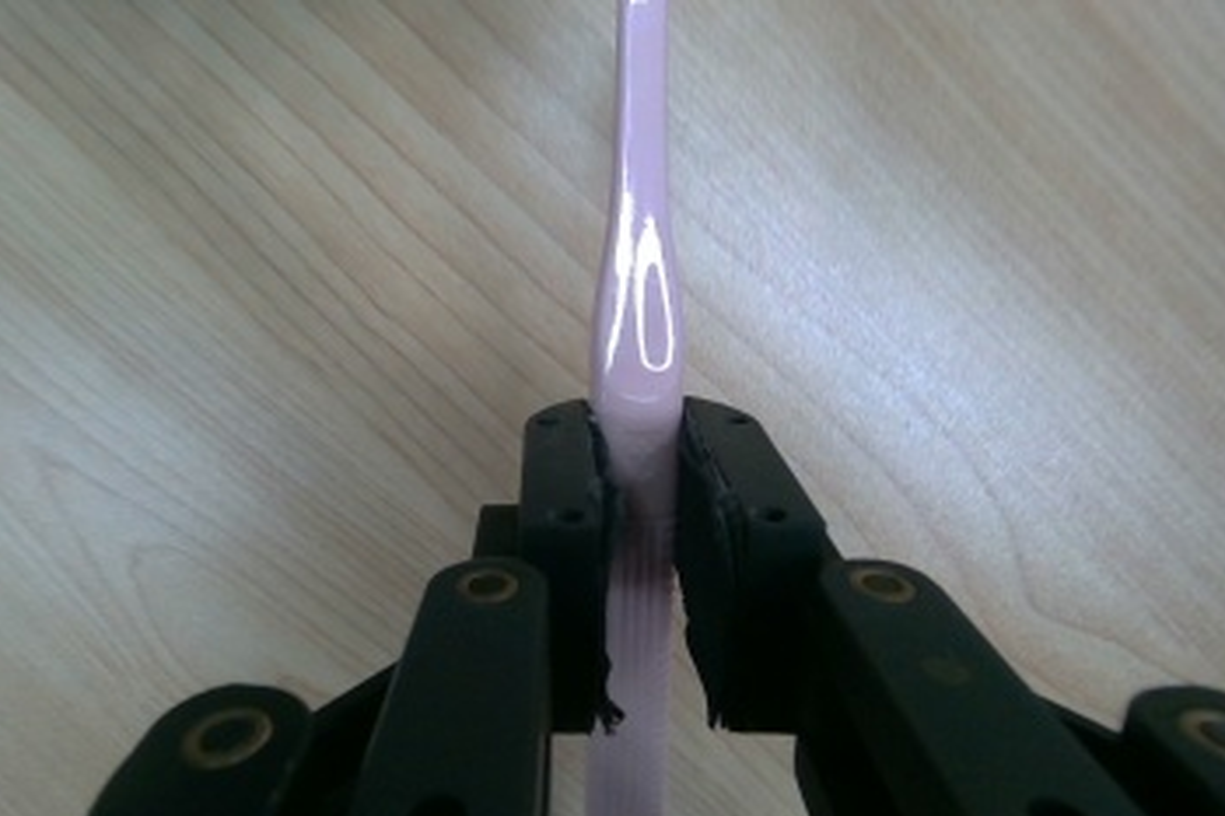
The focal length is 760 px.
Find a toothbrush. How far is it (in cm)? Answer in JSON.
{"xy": [638, 313], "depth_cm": 10.2}
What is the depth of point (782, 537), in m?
0.08
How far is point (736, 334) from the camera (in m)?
0.15
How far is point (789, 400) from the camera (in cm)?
15.5
